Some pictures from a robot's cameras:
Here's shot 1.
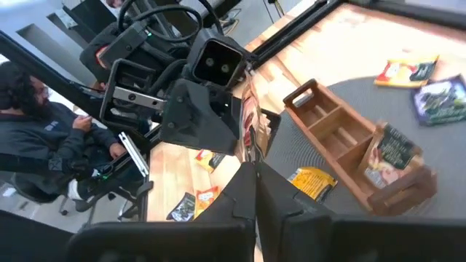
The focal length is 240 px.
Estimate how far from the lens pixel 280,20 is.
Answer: 79.0 cm
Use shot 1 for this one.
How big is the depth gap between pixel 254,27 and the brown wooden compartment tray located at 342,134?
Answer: 249.7 cm
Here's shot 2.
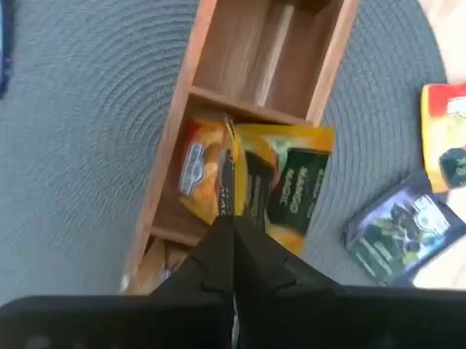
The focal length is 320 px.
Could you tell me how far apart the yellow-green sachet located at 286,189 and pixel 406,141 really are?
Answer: 12.4 cm
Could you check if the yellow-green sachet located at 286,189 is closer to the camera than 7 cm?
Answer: No
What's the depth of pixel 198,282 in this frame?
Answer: 6.1 cm
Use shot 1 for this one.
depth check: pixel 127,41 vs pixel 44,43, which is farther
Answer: Pixel 44,43
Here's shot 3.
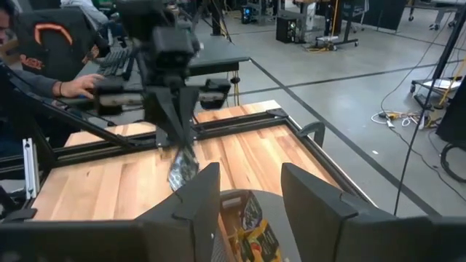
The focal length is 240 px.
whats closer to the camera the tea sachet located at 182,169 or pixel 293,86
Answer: The tea sachet located at 182,169
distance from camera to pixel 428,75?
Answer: 323.8 cm
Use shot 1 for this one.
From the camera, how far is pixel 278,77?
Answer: 61.1 cm
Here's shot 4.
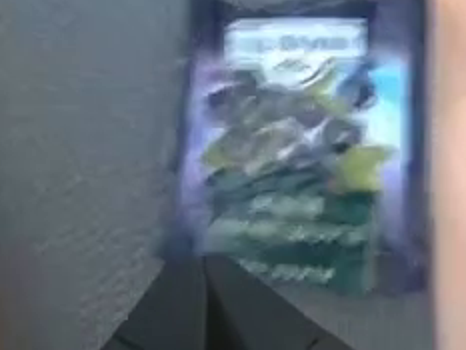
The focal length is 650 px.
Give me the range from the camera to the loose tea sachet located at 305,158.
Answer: 16.7 cm
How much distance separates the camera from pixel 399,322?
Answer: 15.7 cm
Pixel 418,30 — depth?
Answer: 16.9 cm
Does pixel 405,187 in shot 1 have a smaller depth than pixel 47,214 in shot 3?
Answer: Yes
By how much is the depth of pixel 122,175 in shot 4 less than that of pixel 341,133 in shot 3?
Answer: 203.4 cm
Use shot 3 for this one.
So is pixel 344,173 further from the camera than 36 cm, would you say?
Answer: Yes
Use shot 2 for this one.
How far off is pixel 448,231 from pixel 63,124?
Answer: 27.7 cm
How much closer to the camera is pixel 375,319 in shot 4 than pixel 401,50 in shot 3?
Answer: 409.3 cm
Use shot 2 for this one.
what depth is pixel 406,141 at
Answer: 23.7 cm
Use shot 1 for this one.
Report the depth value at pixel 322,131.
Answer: 39.5 cm
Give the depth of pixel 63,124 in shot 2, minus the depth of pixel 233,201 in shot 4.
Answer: 2.7 cm
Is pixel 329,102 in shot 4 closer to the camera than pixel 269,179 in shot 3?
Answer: Yes
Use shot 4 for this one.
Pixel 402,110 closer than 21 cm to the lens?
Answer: Yes
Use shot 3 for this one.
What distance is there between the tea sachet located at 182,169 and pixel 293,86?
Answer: 314.1 cm
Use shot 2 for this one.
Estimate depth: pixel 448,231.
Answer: 23.9 cm
